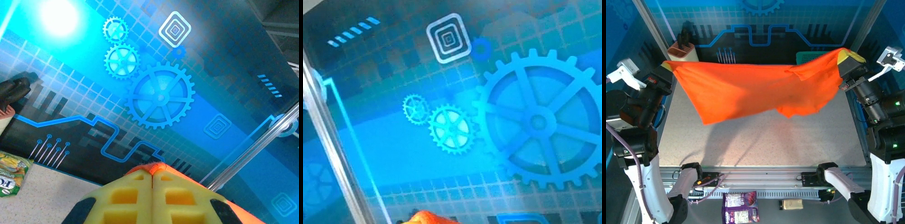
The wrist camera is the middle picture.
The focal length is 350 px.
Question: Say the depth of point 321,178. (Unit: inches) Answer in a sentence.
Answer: The distance between the lens and point 321,178 is 38.9 inches.

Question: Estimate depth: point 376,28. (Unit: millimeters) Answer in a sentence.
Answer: The estimated depth of point 376,28 from the camera is 833 millimeters.

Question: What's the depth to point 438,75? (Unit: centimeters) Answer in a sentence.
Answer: From the lens, point 438,75 is about 79.1 centimeters away.

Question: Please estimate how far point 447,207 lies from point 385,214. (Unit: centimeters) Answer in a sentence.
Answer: The real-world distance between point 447,207 and point 385,214 is approximately 23.7 centimeters.

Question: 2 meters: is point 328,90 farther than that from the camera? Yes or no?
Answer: no

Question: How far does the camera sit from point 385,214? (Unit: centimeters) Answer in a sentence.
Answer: The camera is separated from point 385,214 by 103.1 centimeters.

